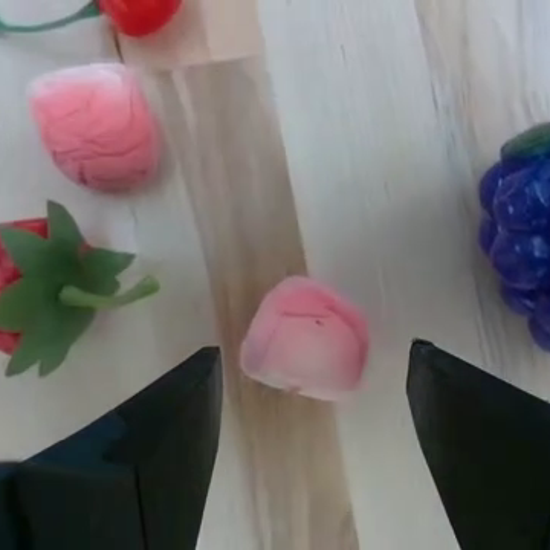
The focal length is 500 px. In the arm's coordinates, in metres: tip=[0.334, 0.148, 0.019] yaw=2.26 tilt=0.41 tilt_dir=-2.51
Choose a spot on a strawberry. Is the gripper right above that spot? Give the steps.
Strawberry: pixel (23, 286)
Going straight down, the gripper lands at: (309, 363)
Error right in the image ≈ -0.058 m
Error up in the image ≈ 0.017 m
Image right, in the arm's axes = (cos(yaw), sin(yaw)) = (cos(2.26), sin(2.26)) = (-0.636, 0.772)
Image up, in the arm's axes = (-sin(yaw), cos(yaw)) = (-0.772, -0.636)
Move = error right * image right + error up * image up = -0.058 * (-0.636, 0.772) + 0.017 * (-0.772, -0.636) = (0.024, -0.056) m
Target = tip + move = (0.334, 0.148) + (0.024, -0.056) = (0.358, 0.092) m
Distance to move = sqrt(0.024^2 + (-0.056)^2) = 0.061 m
Lined up (within 0.02 m)? 0.061 >= 0.02, so no
